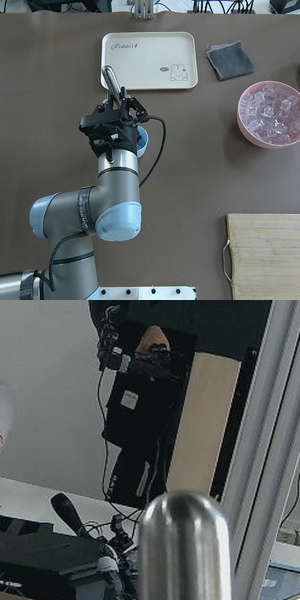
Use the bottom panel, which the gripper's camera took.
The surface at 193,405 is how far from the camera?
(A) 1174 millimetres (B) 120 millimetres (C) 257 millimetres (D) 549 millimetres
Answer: (A) 1174 millimetres
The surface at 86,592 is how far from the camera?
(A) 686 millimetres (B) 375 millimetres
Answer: (A) 686 millimetres
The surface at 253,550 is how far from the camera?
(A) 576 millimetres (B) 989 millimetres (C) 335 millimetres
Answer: (A) 576 millimetres
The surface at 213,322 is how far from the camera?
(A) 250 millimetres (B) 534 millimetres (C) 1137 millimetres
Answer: (C) 1137 millimetres
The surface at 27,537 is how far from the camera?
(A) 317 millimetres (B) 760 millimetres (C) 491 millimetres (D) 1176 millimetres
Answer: (B) 760 millimetres
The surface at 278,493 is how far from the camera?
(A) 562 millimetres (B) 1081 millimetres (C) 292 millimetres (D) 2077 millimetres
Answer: (A) 562 millimetres
